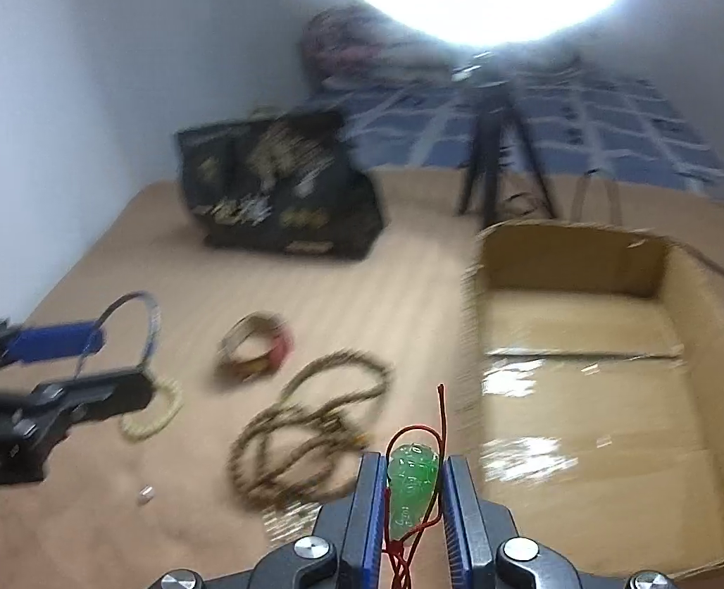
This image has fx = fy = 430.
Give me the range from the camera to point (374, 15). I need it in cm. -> 95.9 cm
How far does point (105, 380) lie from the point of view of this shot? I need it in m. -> 0.146 m
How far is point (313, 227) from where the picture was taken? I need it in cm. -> 42.8 cm
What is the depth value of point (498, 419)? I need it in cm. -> 25.9 cm
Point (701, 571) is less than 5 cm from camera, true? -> no
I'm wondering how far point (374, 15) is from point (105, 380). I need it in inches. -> 44.0 in
